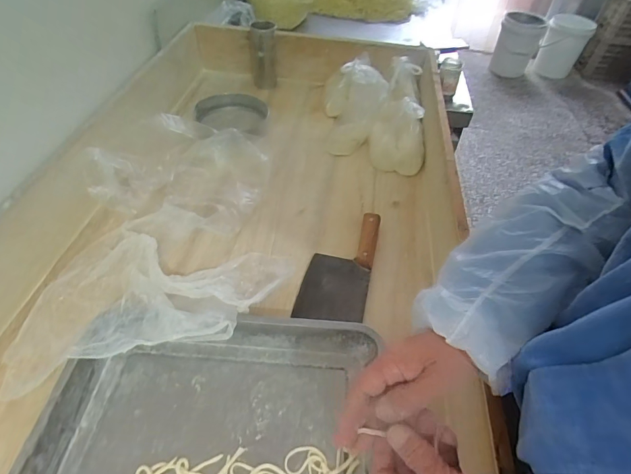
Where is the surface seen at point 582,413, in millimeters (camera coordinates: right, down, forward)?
(158, 105, 223)

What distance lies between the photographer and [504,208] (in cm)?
37.4

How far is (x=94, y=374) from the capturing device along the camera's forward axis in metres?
0.491

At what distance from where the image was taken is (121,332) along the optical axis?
0.492m

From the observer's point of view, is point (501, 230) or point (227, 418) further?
point (227, 418)

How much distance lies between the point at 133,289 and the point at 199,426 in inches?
7.95

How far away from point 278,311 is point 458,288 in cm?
32.1

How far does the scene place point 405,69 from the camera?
87.0 centimetres

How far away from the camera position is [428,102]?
34.36 inches

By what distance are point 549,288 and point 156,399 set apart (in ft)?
1.509

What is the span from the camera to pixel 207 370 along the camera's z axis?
51.3 cm

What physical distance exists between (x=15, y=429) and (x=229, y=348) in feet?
0.849

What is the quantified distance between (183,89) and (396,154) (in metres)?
0.652

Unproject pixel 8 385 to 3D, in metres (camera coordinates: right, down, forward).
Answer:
(-0.388, 0.188, 0.494)

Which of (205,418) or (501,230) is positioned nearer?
(501,230)

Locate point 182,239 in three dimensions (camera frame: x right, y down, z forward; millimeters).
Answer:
(-225, 3, 653)

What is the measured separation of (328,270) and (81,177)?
46.3cm

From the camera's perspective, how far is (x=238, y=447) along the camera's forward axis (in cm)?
45.4

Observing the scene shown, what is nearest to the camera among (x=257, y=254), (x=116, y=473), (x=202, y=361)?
(x=116, y=473)

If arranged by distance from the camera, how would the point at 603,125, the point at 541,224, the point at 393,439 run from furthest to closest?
the point at 603,125 > the point at 541,224 > the point at 393,439

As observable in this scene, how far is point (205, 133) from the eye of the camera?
32.89 inches

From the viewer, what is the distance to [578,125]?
2.218 m

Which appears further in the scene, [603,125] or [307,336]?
[603,125]
